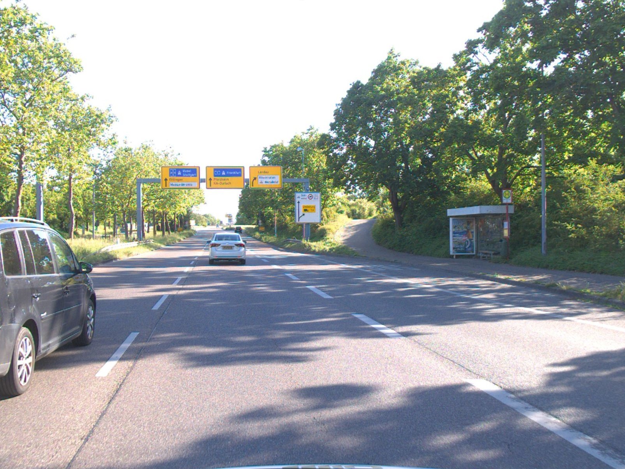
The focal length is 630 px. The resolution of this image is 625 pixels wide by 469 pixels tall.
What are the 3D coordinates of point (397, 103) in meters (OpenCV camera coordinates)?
(4.98, -7.31, 37.12)

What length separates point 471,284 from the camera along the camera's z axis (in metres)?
18.9

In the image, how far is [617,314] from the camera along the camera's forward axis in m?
11.8

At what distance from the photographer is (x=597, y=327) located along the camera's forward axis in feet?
33.7

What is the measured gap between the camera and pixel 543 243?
81.5ft

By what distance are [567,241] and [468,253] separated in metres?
9.30

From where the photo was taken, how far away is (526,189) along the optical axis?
111ft

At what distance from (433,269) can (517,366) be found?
19.0m

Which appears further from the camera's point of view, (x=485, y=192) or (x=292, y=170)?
(x=292, y=170)

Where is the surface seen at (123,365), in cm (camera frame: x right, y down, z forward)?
(-212, 140, 705)

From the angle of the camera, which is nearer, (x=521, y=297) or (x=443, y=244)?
(x=521, y=297)

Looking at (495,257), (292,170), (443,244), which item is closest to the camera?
(495,257)

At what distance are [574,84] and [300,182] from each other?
47.4 metres

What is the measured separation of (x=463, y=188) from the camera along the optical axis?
38.1 meters

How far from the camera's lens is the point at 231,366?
7.06m

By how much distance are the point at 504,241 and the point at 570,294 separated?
12.3 meters

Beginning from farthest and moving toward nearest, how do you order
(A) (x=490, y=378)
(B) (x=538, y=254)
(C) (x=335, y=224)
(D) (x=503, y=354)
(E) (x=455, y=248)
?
1. (C) (x=335, y=224)
2. (E) (x=455, y=248)
3. (B) (x=538, y=254)
4. (D) (x=503, y=354)
5. (A) (x=490, y=378)

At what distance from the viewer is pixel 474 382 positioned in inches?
255

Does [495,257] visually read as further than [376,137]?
No

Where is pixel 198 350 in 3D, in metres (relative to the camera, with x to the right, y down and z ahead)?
(-1.45, 1.40, 7.96)

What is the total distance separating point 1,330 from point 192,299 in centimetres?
852

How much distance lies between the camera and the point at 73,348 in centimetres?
788

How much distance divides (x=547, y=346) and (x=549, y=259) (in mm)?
16633
